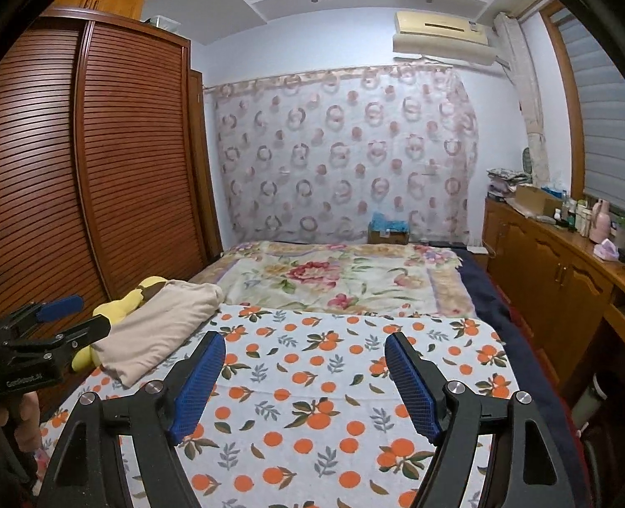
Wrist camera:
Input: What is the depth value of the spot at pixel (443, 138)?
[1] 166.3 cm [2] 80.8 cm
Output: 1
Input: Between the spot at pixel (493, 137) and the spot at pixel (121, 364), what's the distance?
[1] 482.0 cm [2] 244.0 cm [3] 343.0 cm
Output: 2
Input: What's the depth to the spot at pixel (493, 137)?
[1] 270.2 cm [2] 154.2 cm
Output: 2
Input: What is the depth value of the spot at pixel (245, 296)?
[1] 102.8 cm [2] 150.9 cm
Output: 1
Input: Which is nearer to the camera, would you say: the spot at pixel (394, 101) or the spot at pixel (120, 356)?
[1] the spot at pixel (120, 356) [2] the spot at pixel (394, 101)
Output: 1
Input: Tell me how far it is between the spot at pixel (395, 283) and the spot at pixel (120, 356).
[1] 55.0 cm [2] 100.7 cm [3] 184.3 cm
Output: 2
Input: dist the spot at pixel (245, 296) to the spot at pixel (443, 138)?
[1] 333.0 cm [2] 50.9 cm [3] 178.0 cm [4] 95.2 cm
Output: 3
